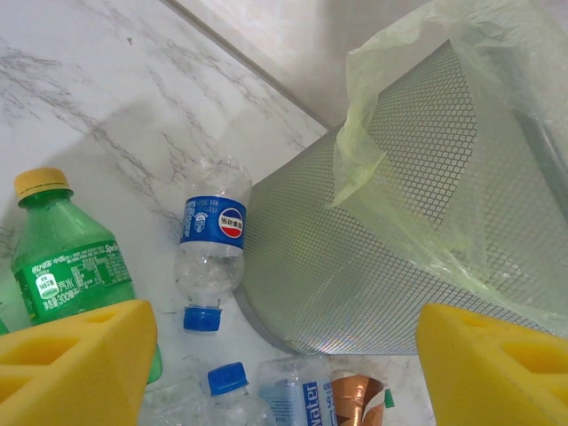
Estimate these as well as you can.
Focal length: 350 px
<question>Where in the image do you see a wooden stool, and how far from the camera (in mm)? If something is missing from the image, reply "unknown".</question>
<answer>unknown</answer>
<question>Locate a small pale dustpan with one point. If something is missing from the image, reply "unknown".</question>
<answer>unknown</answer>
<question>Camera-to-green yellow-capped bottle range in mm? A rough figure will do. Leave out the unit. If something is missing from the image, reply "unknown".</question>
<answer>205</answer>
